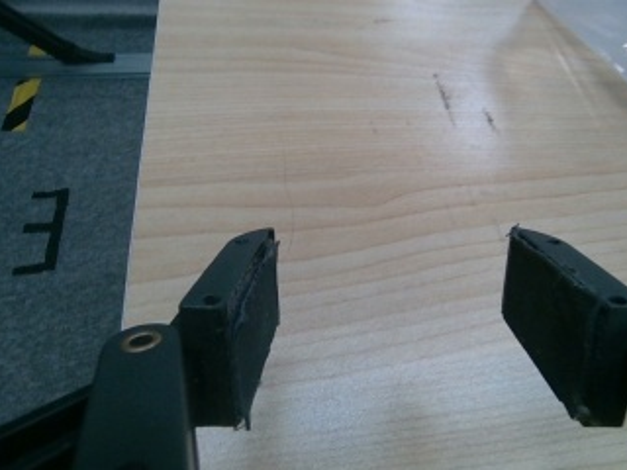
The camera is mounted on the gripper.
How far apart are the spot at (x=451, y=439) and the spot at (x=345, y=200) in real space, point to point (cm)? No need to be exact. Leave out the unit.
10
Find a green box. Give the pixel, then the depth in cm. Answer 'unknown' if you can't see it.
unknown
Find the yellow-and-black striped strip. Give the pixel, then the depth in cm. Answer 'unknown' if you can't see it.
(x=22, y=104), 102 centimeters
